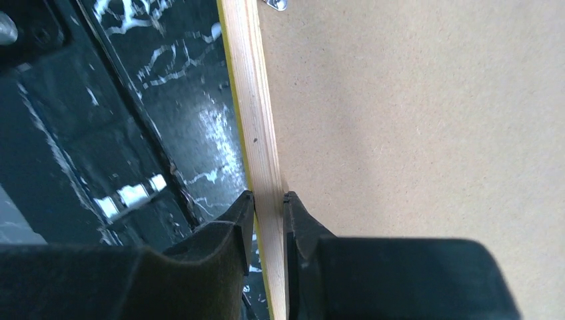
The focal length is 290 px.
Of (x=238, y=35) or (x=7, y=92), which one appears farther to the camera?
(x=7, y=92)

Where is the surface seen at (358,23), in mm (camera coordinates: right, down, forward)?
(41, -76, 157)

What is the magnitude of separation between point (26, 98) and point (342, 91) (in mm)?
227

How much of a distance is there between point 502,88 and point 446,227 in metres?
0.10

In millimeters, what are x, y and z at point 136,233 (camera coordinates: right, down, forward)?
(-124, 59, 242)

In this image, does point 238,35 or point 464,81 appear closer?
point 238,35

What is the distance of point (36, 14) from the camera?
0.646 ft

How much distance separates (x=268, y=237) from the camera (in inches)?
6.26

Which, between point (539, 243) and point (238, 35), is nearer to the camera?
point (238, 35)

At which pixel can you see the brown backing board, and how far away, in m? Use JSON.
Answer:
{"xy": [413, 133], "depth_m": 0.181}

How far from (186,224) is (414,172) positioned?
0.599ft

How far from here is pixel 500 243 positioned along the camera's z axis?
21.8 cm

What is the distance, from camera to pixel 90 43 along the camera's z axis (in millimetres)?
204

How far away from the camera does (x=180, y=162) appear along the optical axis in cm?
22.7

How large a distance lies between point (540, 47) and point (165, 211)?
0.29 metres

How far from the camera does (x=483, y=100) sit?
7.20 inches

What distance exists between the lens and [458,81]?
176 millimetres

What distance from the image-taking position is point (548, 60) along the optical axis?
18.2 cm
